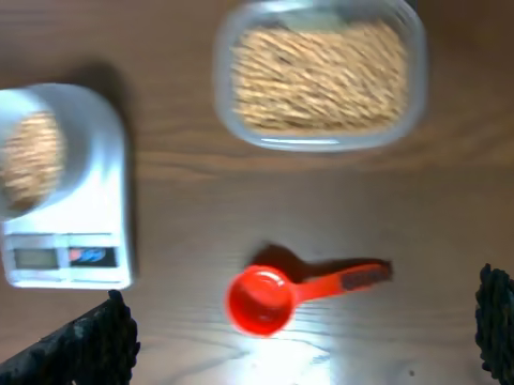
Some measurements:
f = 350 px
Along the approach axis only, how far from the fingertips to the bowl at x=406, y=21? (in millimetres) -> 220 millimetres or so.
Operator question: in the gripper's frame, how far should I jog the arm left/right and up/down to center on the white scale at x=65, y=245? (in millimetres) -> Go 248 millimetres left and 139 millimetres down.
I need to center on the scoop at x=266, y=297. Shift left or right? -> Going by the photo, left.
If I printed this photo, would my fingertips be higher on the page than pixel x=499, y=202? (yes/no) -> No.
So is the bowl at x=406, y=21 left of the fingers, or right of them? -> It's right for the bowl at x=406, y=21.
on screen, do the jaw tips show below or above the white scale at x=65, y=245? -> In the camera image, the jaw tips are below the white scale at x=65, y=245.
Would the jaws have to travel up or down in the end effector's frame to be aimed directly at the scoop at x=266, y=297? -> Go down.
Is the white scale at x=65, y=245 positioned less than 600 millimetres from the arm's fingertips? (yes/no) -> Yes.
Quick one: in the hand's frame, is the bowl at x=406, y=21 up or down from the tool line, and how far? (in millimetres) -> Go 79 millimetres up.
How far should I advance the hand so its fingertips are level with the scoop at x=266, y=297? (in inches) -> That'd be 7.4 inches.
